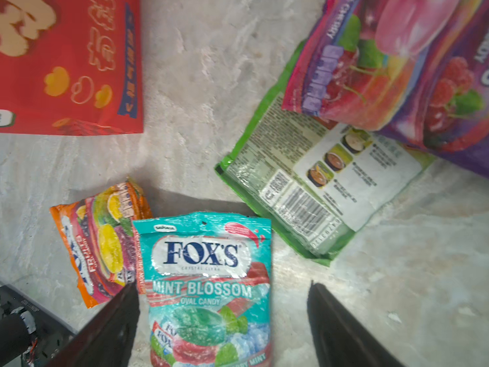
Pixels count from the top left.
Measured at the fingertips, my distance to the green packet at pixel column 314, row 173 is 4.7 inches.
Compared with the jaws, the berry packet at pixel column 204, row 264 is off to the left.
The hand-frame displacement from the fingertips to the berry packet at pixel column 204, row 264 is 0.7 inches to the left, 3.4 inches down and 3.6 inches forward.
